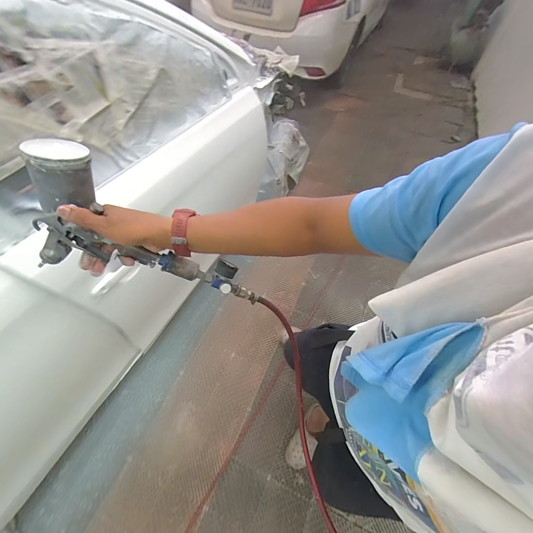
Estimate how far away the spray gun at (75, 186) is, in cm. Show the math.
Opposite edges: (20, 145), (257, 297)
Actual size ≈ 47.1 cm
Size in pixels = √((257 - 20)² + (297 - 145)²) = 282 px
Focal length ≈ 250 px
Depth = focal length × actual size / size in pixels = 250 × 47.1 / 282 = 41.8 cm
